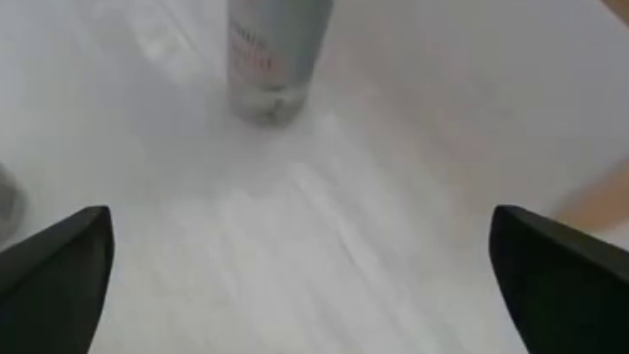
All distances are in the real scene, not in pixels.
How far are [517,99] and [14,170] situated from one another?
0.351 meters

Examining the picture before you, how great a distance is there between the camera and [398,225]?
1.182 ft

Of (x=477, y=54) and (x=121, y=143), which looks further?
(x=477, y=54)

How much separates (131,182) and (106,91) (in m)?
0.070

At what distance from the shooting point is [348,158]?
1.217 ft

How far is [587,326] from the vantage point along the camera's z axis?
0.088 m

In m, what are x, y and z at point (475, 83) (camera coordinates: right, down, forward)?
(0.116, -0.069, 0.407)

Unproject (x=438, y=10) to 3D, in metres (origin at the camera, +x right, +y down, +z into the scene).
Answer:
(0.095, -0.129, 0.425)

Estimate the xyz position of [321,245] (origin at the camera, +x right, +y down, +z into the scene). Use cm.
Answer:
(0.3, 4.2, 34.7)

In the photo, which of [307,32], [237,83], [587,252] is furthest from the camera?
[237,83]

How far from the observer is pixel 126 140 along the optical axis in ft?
1.149

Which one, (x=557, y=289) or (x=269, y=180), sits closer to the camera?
(x=557, y=289)

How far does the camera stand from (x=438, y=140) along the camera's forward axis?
386 mm

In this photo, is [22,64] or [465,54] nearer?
[22,64]

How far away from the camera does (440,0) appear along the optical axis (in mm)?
428

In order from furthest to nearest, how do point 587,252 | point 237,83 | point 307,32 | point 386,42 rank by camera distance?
point 386,42 > point 237,83 > point 307,32 > point 587,252

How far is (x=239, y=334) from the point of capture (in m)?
0.321

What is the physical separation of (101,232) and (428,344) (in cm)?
28.0

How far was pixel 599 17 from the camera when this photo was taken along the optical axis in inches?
17.53

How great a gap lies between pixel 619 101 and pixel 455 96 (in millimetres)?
124

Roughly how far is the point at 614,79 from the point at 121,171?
36.5 centimetres

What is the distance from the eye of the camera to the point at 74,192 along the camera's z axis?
1.093 ft

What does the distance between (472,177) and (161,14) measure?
249 millimetres
